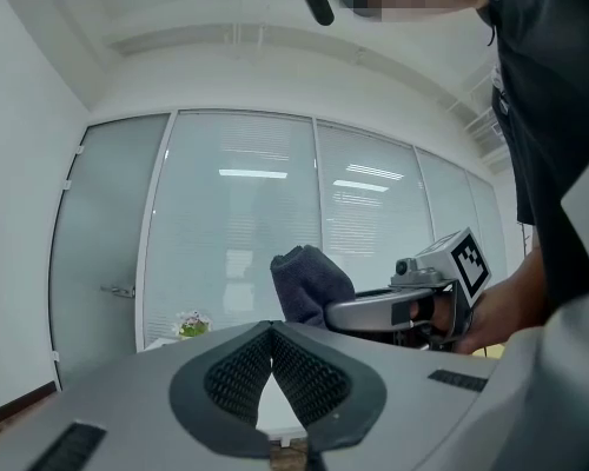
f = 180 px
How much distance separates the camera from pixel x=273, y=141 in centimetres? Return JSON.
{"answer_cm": 115.2}
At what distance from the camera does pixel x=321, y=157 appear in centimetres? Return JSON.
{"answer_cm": 121.6}
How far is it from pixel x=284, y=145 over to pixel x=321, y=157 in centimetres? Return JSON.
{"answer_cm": 27.1}
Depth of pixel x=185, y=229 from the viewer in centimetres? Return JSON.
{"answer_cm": 92.2}
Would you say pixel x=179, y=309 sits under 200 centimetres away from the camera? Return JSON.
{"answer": true}
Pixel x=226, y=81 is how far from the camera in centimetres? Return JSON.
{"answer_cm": 114.9}
